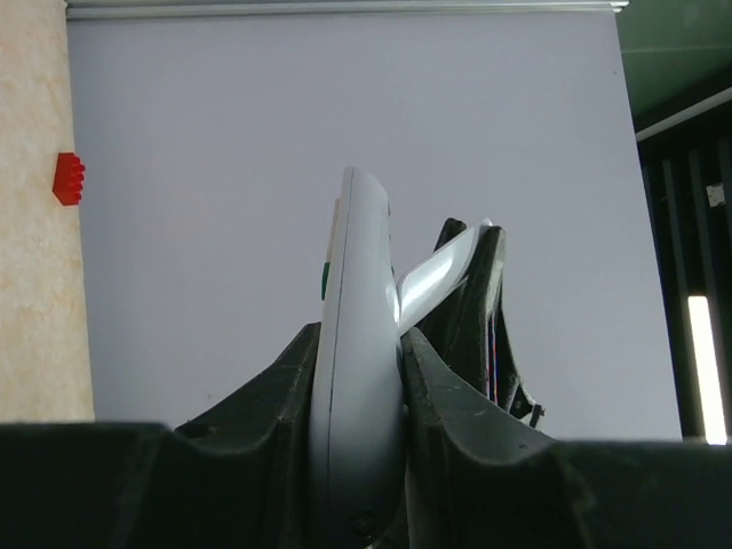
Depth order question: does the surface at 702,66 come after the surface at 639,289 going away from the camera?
Yes
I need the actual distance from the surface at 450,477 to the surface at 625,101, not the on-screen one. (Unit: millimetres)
1002 mm
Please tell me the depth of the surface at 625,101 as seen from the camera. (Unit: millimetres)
889 mm
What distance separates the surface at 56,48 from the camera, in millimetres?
666 mm
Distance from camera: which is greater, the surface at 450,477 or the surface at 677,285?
The surface at 677,285
